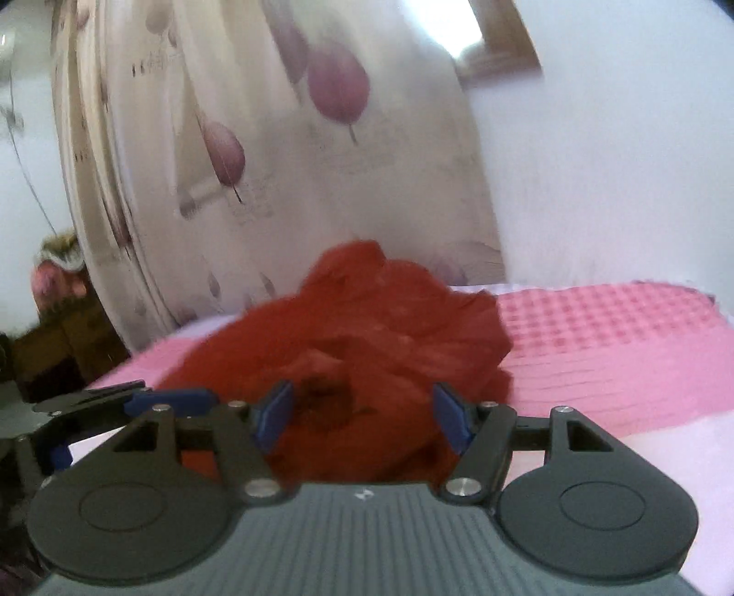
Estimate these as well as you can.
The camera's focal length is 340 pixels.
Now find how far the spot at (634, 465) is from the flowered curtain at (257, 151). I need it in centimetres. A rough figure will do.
A string stretched from the flowered curtain at (257, 151) to the spot at (634, 465) would measure 66 cm.
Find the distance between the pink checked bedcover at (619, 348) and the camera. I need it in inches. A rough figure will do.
Measured from the camera, the pink checked bedcover at (619, 348) is 11 in away.
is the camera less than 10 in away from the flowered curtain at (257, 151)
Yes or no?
no
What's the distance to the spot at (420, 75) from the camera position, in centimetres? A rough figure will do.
Along the camera's viewing axis, the spot at (420, 75) is 41 cm out.
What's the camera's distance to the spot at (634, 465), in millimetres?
In this image, the depth of the spot at (634, 465) is roughly 54 mm.
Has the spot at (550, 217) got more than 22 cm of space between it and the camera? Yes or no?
yes
